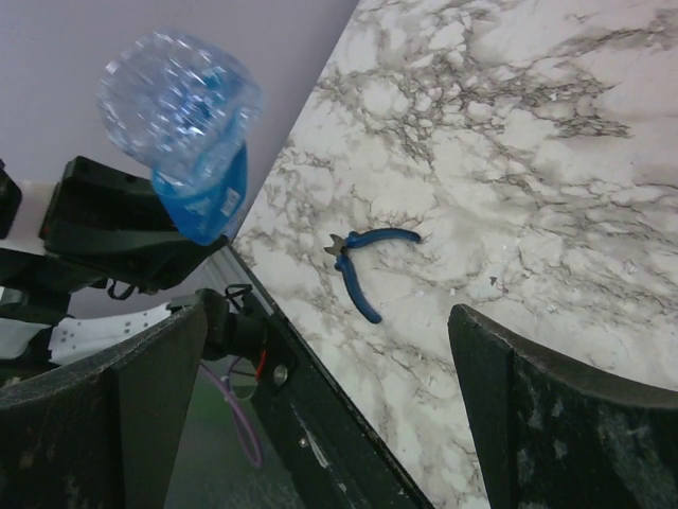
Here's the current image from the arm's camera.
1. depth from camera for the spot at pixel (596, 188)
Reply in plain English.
I'd say 36.4 cm.
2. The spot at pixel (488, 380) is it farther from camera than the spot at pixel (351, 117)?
no
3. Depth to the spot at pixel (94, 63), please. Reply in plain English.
62.0 cm.
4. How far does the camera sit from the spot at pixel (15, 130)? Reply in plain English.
It's roughly 60.6 cm from the lens.
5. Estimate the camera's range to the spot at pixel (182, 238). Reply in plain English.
Somewhere near 29.4 cm.
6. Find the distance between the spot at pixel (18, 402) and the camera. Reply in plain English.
It's 6.8 cm away.
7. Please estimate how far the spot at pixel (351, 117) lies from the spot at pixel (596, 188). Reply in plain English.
It comes to 39.4 cm.
